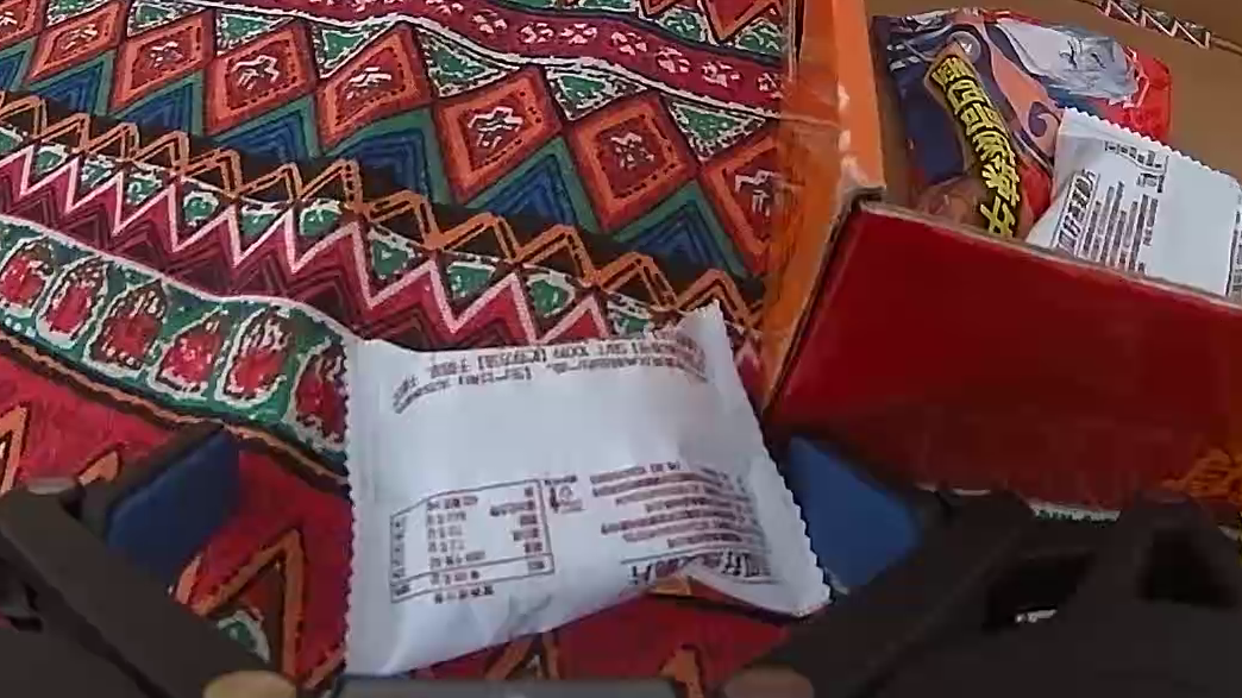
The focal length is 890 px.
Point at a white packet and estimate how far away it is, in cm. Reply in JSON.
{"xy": [562, 484], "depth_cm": 13.3}
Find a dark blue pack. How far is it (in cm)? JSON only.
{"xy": [978, 127], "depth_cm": 17.8}
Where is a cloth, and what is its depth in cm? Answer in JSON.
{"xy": [240, 163], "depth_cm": 21.7}
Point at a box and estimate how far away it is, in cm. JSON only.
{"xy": [1061, 389], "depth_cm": 12.3}
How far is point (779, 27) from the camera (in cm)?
25.9
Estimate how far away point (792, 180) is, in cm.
17.1
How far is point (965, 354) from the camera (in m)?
0.124
